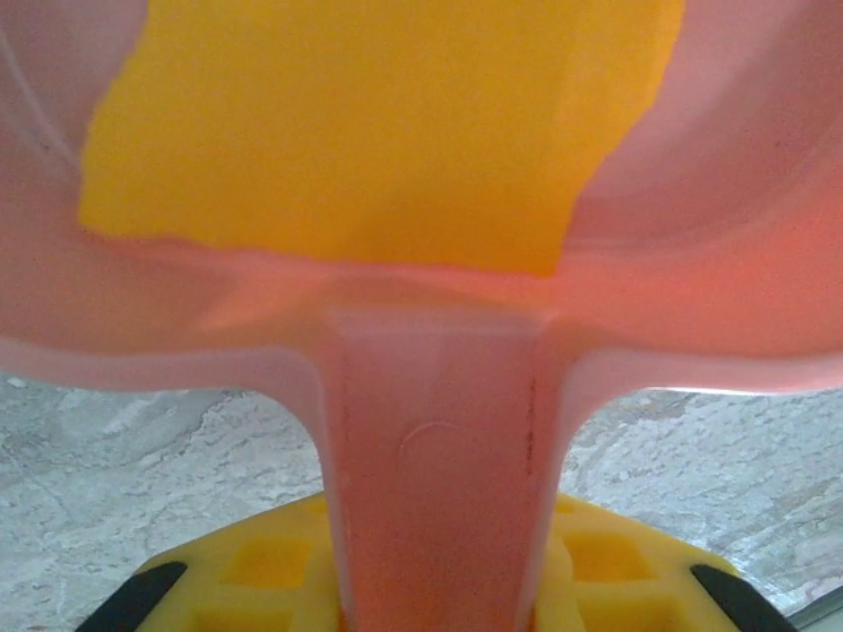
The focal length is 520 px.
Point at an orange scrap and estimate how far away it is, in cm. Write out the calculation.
Position in the image: (370, 119)
Edges: (88, 138), (622, 138)
Size in the image = 622 - 88 = 534 px
Physical size: about 7.9 cm
Depth = focal length * physical size / size in the image = 520 * 7.9 / 534 = 7.7 cm
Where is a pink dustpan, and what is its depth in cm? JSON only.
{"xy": [436, 448], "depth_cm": 5.8}
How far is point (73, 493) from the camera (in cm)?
11.8
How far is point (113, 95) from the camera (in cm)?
7.5
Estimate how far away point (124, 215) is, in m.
0.076
